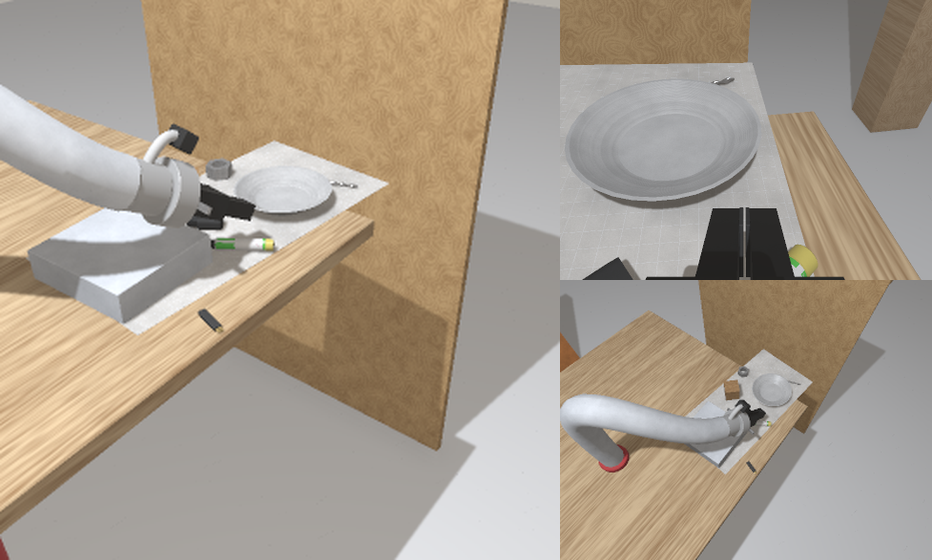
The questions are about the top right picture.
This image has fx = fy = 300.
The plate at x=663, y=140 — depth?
The depth is 257 mm.
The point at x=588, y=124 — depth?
The depth is 245 mm.
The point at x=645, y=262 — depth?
The depth is 179 mm.
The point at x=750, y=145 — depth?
The depth is 233 mm.
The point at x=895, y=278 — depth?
The depth is 180 mm.
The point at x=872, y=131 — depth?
The depth is 1620 mm.
